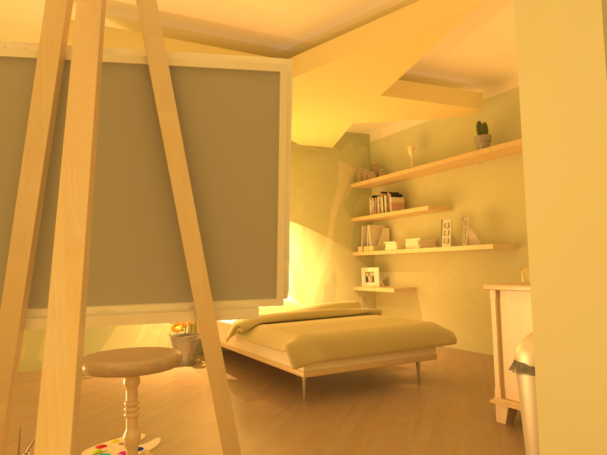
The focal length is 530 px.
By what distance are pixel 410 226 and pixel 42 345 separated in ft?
12.3

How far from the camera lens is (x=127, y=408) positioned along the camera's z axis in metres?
1.84

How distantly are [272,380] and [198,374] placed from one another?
66 cm

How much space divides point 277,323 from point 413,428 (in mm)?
1401

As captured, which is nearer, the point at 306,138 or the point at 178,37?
the point at 178,37

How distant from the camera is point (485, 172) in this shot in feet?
15.6

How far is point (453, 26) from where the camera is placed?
2.94 m

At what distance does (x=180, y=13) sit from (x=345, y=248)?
11.5 ft

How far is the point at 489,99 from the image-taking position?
4.72 meters

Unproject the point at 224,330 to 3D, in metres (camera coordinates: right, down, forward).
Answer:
(-0.67, 0.87, 4.42)

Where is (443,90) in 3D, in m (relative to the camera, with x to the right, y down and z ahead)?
(1.17, -1.14, 4.39)

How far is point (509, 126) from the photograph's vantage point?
4.52 meters

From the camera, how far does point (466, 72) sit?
4355 mm

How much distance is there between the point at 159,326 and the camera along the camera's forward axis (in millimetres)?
5038

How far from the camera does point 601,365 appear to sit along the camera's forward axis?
1.72 metres

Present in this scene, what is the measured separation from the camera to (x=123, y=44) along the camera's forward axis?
10.4 feet

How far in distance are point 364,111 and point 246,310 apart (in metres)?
3.34

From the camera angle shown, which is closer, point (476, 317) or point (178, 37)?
point (178, 37)

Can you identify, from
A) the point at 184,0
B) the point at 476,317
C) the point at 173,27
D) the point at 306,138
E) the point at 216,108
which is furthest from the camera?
the point at 306,138

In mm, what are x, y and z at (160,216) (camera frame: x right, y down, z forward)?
(-399, -31, 1471)

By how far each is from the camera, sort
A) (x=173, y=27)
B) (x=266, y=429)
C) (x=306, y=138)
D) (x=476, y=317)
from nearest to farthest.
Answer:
(x=266, y=429)
(x=173, y=27)
(x=476, y=317)
(x=306, y=138)

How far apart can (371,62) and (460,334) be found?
2.83m

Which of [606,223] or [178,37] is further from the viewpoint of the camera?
[178,37]
